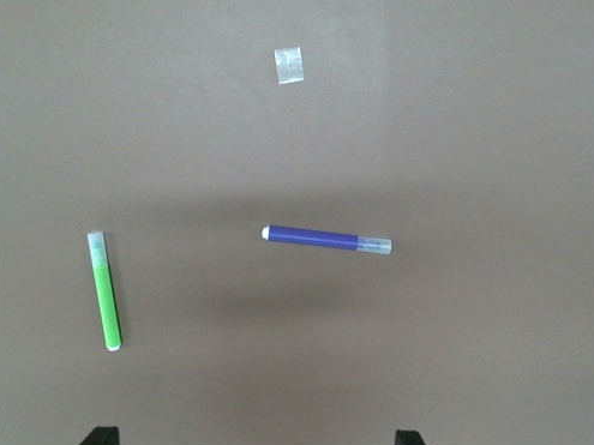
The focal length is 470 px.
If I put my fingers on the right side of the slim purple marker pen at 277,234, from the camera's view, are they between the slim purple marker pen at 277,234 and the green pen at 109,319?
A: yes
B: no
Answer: B
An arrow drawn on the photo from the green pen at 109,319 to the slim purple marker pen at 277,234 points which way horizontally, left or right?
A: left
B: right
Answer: B
